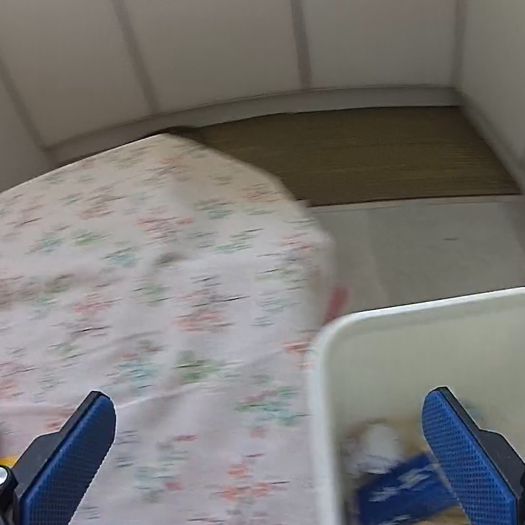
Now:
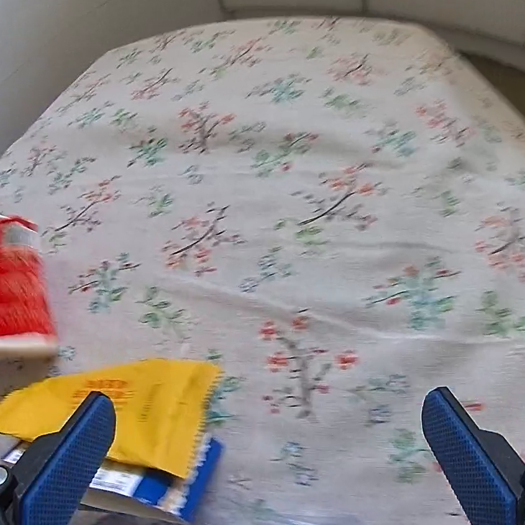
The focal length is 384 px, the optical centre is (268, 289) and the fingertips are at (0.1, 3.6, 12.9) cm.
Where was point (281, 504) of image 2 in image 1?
out of view
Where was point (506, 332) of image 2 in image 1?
[201, 377]
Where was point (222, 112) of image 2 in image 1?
[13, 274]
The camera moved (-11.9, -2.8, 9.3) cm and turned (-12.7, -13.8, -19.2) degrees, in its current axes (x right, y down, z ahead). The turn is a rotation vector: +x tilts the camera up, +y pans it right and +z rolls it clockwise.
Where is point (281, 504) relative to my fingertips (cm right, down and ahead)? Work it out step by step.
Same point in image 1: out of view, so can't triangulate
Estimated depth ≈ 16.5 cm
Right of the camera ≈ 0.6 cm
Down from the camera ≈ 10.4 cm
From the fingertips = (right, down, depth) − fingertips = (0.6, 10.4, 16.5) − (0.1, 3.6, 12.9) = (0.5, 6.8, 3.6) cm
Between the fingers? no
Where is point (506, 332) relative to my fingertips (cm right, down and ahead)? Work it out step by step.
Same point in image 1: (201, 377)
Lens distortion: too large to triangulate
Estimated depth ≈ 17.9 cm
Right of the camera ≈ 13.0 cm
Down from the camera ≈ 2.3 cm
From the fingertips = (right, down, depth) − fingertips = (13.0, 2.3, 17.9) − (0.1, 3.6, 12.9) = (12.9, -1.3, 5.0) cm
Between the fingers? no
